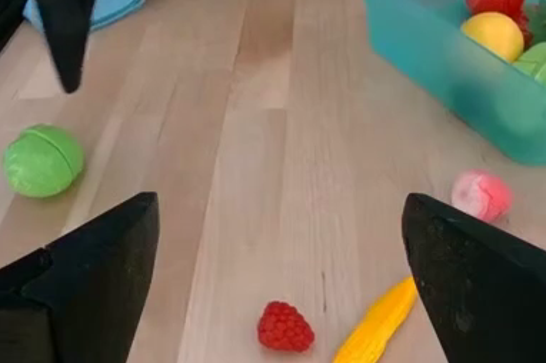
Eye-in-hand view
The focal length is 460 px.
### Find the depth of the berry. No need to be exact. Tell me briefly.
The estimated depth of the berry from the camera is 22 cm.

